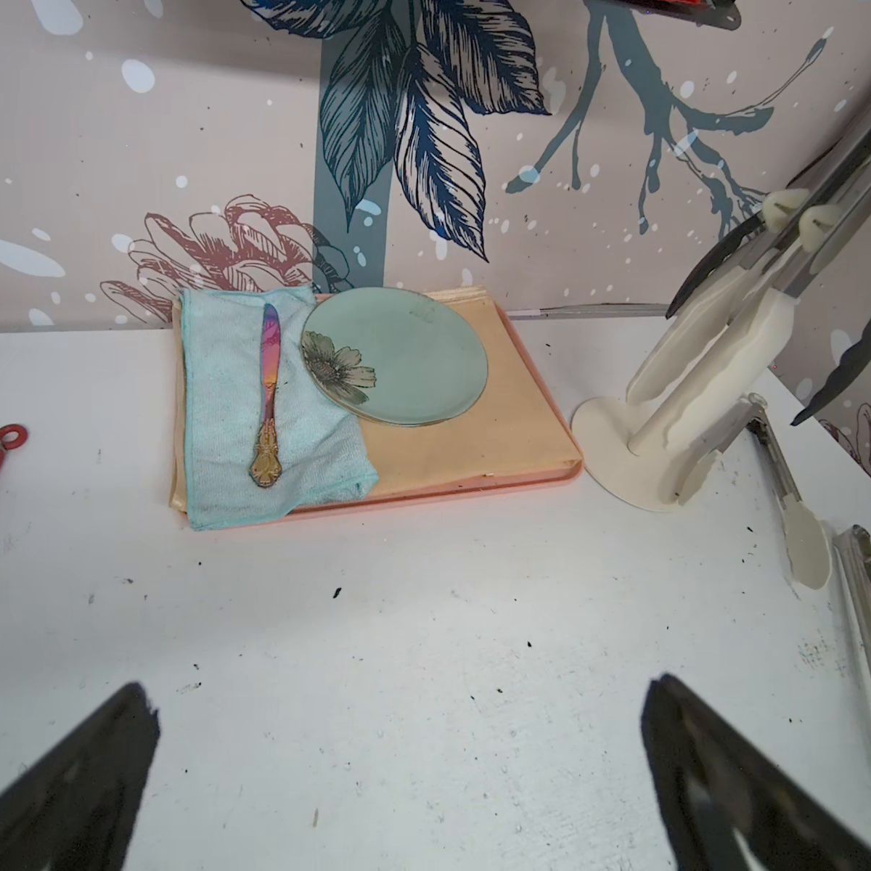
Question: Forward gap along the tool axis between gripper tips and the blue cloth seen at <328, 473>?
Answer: I'd say 26.9 cm.

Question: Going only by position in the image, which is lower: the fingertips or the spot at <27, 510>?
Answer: In the image, the fingertips appear lower than the spot at <27, 510>.

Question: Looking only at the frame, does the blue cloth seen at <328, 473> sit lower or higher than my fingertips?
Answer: In the frame, the blue cloth seen at <328, 473> appears higher than the fingertips.

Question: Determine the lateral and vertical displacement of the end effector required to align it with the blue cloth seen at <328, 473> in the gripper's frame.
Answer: Move 4.9 cm to the left and 11.9 cm down.

